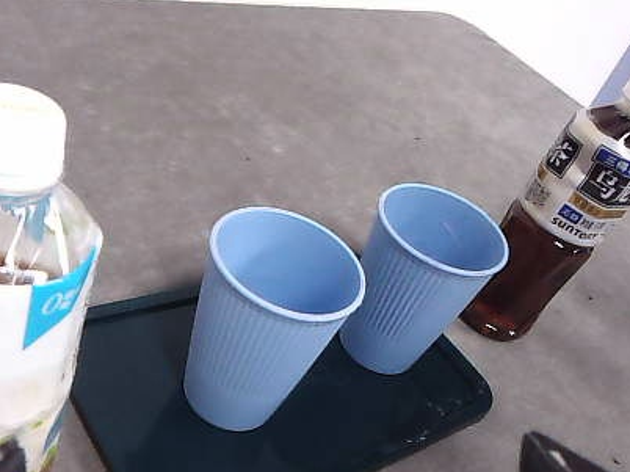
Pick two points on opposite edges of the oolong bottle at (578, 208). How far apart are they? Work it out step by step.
Physical span: about 5.8 cm
Endpoints: (534, 175), (607, 230)
Span in the image = sqrt((607 - 534)^2 + (230 - 175)^2) = 91 px
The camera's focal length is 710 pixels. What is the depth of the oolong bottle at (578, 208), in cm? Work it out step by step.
Distance = focal length * physical span / span in the image = 710 * 5.8 / 91 = 45.3 cm
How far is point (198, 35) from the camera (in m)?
0.774
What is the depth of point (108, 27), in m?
0.719
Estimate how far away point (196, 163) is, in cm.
59.5
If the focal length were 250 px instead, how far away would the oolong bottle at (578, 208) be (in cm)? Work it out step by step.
Distance = focal length * physical span / span in the image = 250 * 5.8 / 91 = 15.9 cm
